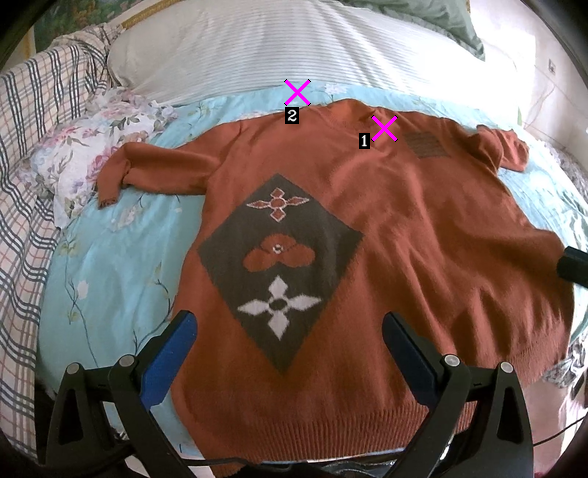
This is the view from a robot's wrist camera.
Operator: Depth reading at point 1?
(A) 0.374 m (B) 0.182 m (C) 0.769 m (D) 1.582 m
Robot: (A)
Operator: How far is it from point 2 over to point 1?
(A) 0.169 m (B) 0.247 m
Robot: (B)
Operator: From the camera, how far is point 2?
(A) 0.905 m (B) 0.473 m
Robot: (B)
